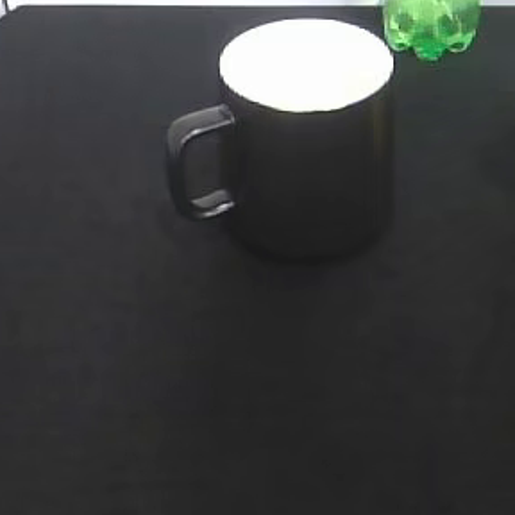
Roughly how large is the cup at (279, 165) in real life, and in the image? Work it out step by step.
Actual span: about 11.1 cm
Edges: (279, 22), (279, 256)
Apparent span = 256 - 22 = 234 px
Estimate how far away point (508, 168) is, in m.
0.473
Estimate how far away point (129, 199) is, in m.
0.461
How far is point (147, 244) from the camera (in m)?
0.436
